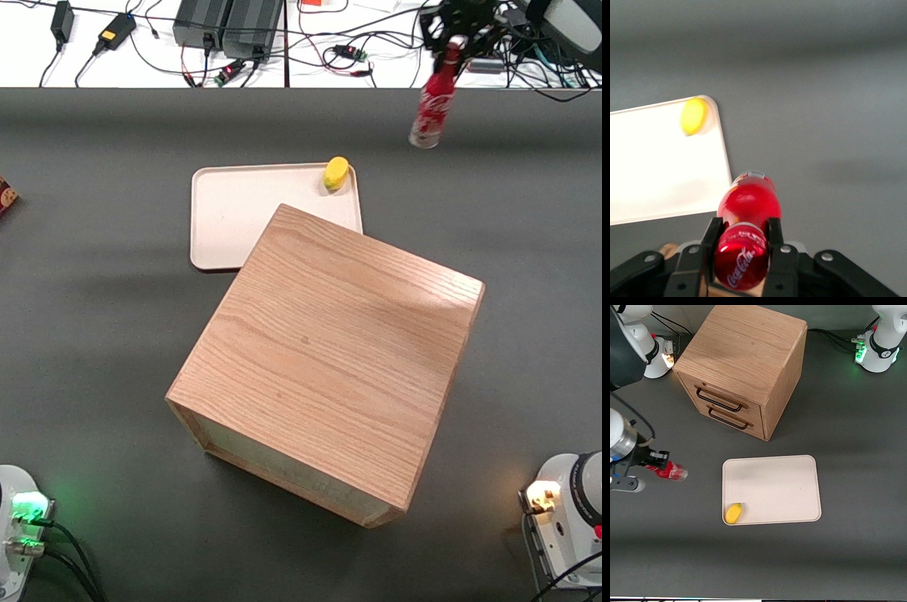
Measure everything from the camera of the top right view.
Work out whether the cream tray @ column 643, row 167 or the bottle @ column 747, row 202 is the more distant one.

The cream tray sits farther back.

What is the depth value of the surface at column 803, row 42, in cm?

About 50.2 centimetres from the camera.

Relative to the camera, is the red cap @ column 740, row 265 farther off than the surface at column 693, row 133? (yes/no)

no

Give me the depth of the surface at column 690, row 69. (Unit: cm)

Roughly 51.9 centimetres.

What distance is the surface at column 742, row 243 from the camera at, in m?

About 0.116 metres from the camera.

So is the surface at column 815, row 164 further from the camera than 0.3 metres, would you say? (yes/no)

yes

